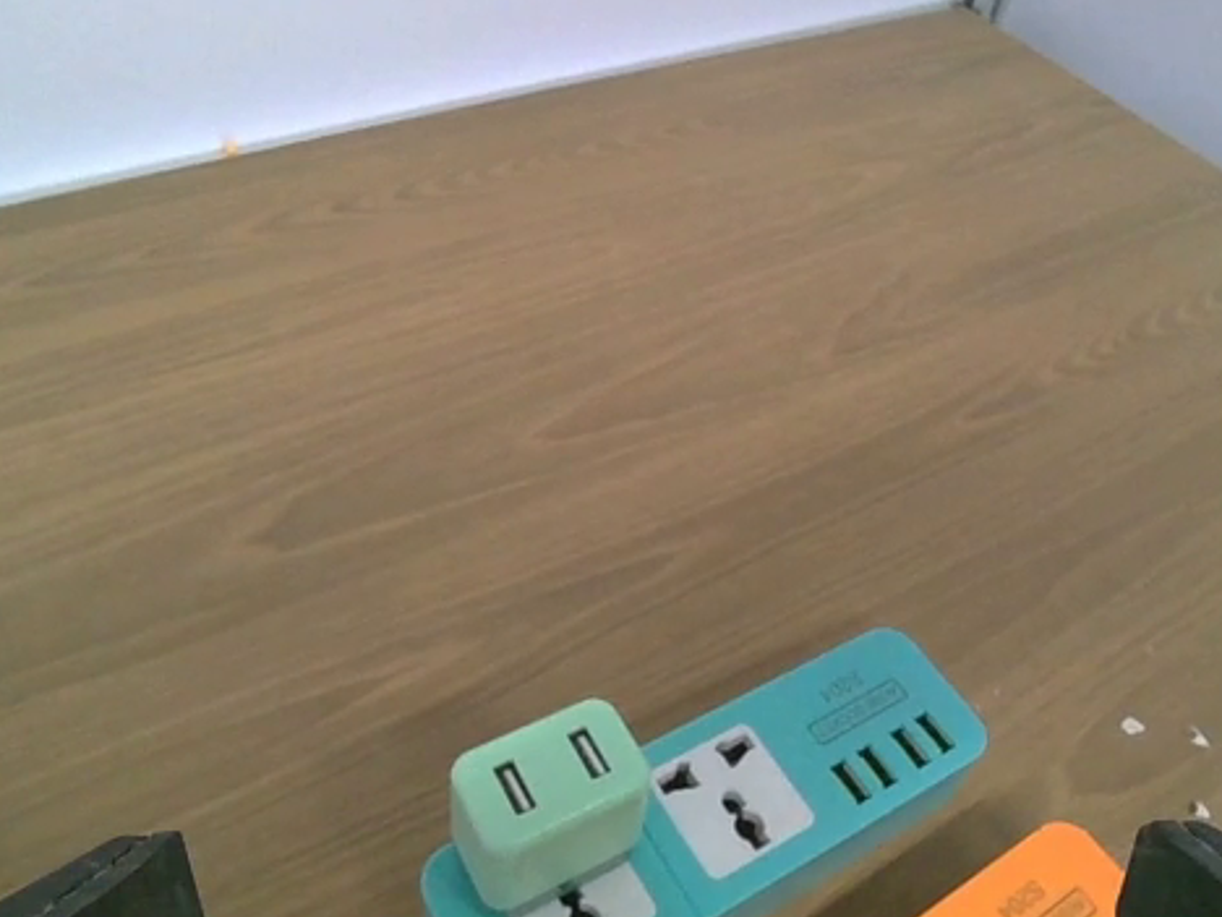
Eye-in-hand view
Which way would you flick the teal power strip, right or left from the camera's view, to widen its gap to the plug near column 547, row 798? Right
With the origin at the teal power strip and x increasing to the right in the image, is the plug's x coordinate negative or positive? Negative
